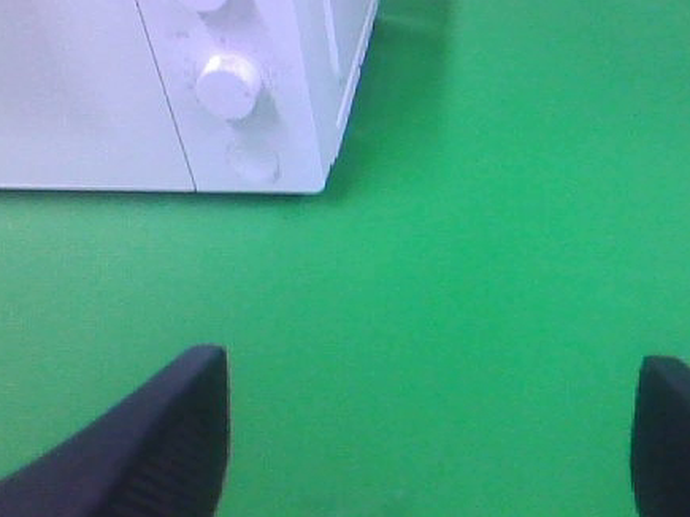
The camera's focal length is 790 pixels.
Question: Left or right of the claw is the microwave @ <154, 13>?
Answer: Left.

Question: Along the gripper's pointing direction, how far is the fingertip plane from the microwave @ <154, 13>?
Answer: 373 mm.

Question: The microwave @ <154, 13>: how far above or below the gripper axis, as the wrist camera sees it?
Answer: 8 mm up.

